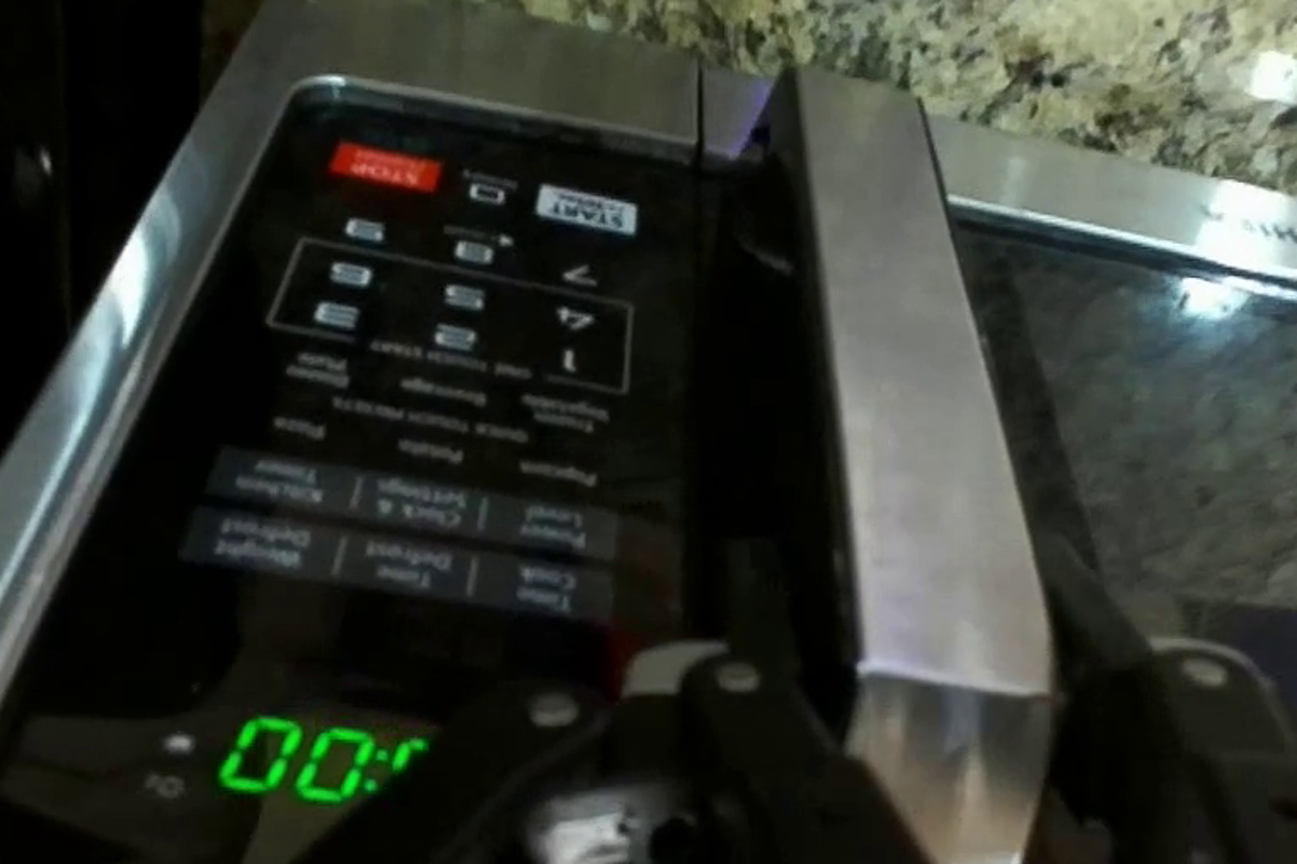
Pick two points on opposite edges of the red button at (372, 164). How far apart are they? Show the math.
Real span ≈ 2.2 cm
Endpoints: (334, 156), (439, 178)
Span in pixels = √((439 - 334)² + (178 - 156)²) = 107 px
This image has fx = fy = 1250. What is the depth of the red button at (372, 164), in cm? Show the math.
Distance from the camera = focal length · real span / span in pixels = 1250 · 2.2 / 107 = 25.7 cm
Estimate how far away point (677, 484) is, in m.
0.21
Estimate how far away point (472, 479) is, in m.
0.21
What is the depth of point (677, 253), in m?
0.26
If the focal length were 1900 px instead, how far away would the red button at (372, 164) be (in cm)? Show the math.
Distance from the camera = focal length · real span / span in pixels = 1900 · 2.2 / 107 = 39.1 cm
